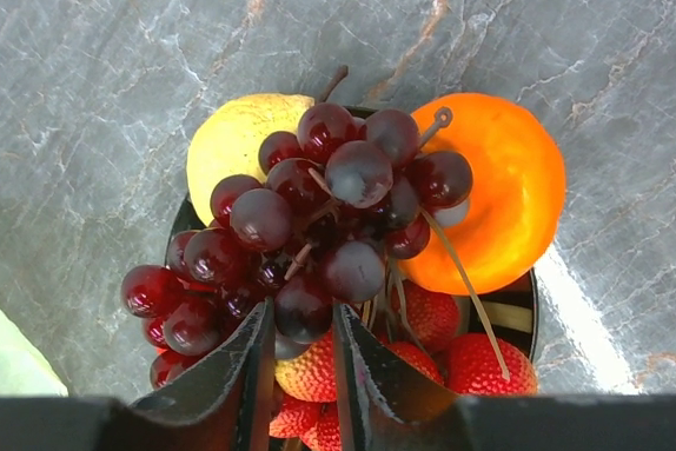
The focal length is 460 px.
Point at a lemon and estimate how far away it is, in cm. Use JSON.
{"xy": [224, 147], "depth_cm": 20.8}
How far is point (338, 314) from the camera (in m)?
0.135
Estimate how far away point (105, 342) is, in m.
0.359
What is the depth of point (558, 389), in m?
0.249
